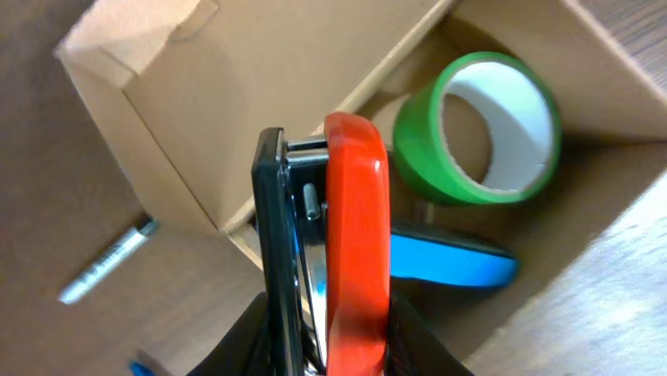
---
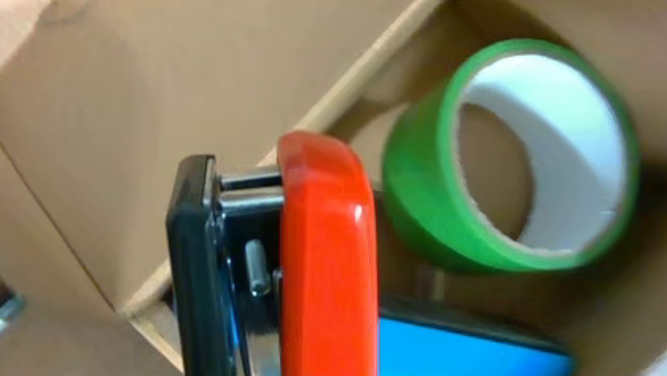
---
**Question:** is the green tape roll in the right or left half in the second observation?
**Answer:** right

